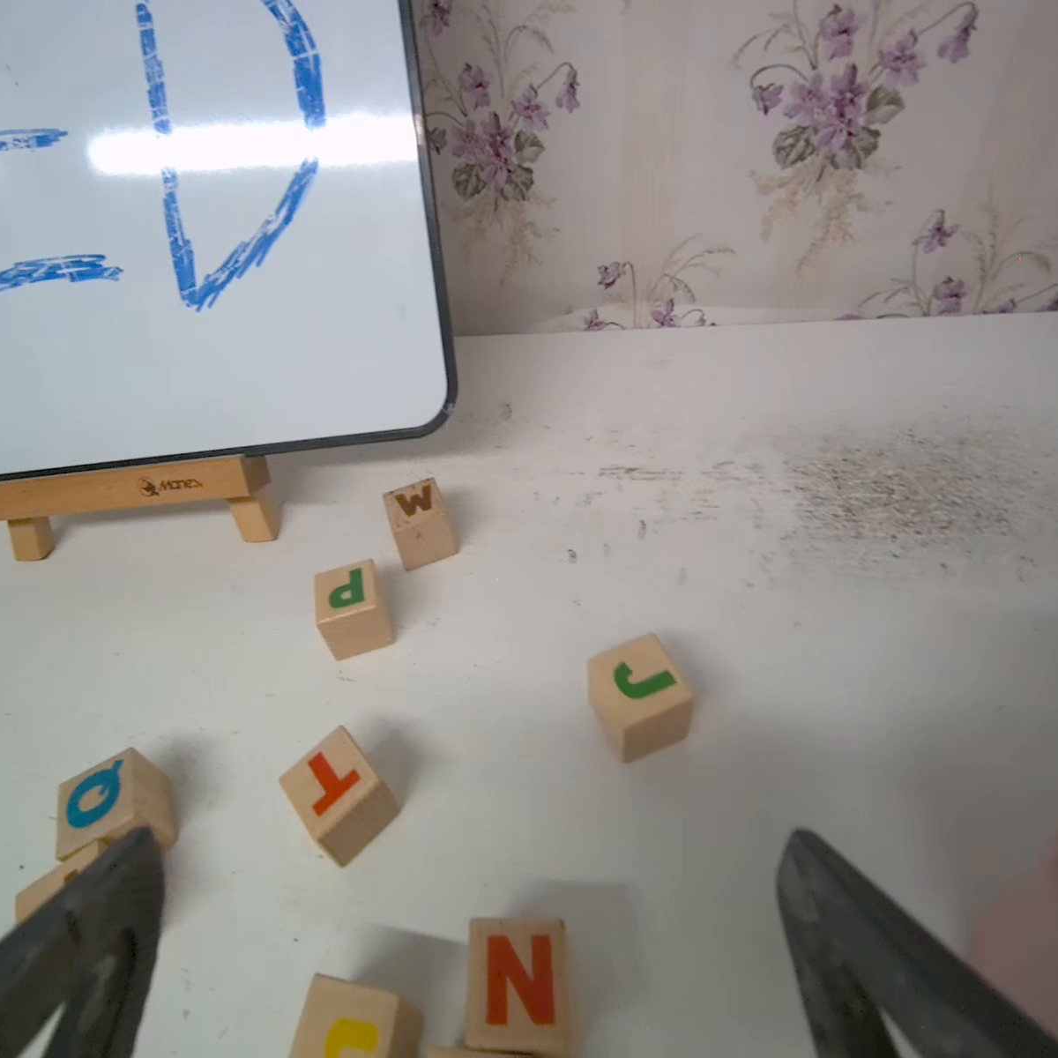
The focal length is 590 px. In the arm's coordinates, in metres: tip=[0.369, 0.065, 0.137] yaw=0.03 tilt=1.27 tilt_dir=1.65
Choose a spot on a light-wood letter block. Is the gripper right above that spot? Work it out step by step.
Light-wood letter block: at (119, 795)
Spot straight below the gripper: (531, 1002)
Gap right in the picture ≈ -0.153 m
Gap up in the picture ≈ 0.063 m
Picture right, in the arm's axes = (cos(yaw), sin(yaw)) = (cos(0.03), sin(0.03)) = (1.000, 0.030)
Picture up, in the arm's axes = (-sin(yaw), cos(yaw)) = (-0.030, 1.000)
Move = gap right × picture right + gap up × picture up = -0.153 × (1.000, 0.030) + 0.063 × (-0.030, 1.000) = (-0.155, 0.058) m
Target = tip + move = (0.369, 0.065) + (-0.155, 0.058) = (0.214, 0.123) m
Distance to move = √((-0.155)² + 0.058²) = 0.165 m
Lined up (within 0.02 m)? 0.165 ≥ 0.02, so no
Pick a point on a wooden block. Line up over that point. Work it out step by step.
Wooden block: at (342, 799)
Spot straight below the gripper: (531, 1002)
Gap right in the picture ≈ -0.063 m
Gap up in the picture ≈ 0.056 m
Picture right, in the arm's axes = (cos(yaw), sin(yaw)) = (cos(0.03), sin(0.03)) = (1.000, 0.030)
Picture up, in the arm's axes = (-sin(yaw), cos(yaw)) = (-0.030, 1.000)
Move = gap right × picture right + gap up × picture up = -0.063 × (1.000, 0.030) + 0.056 × (-0.030, 1.000) = (-0.065, 0.054) m
Target = tip + move = (0.369, 0.065) + (-0.065, 0.054) = (0.304, 0.119) m
Distance to move = √((-0.065)² + 0.054²) = 0.085 m
Lined up before the move (within 0.02 m)? 0.085 ≥ 0.02, so no
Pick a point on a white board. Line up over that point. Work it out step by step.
White board: at (60, 236)
Spot straight below the gripper: (531, 1002)
Gap right in the picture ≈ -0.208 m
Gap up in the picture ≈ 0.276 m
Picture right, in the arm's axes = (cos(yaw), sin(yaw)) = (cos(0.03), sin(0.03)) = (1.000, 0.030)
Picture up, in the arm's axes = (-sin(yaw), cos(yaw)) = (-0.030, 1.000)
Move = gap right × picture right + gap up × picture up = -0.208 × (1.000, 0.030) + 0.276 × (-0.030, 1.000) = (-0.216, 0.270) m
Target = tip + move = (0.369, 0.065) + (-0.216, 0.270) = (0.153, 0.335) m
Distance to move = √((-0.216)² + 0.270²) = 0.346 m
Lined up before the move (within 0.02 m)? 0.346 ≥ 0.02, so no
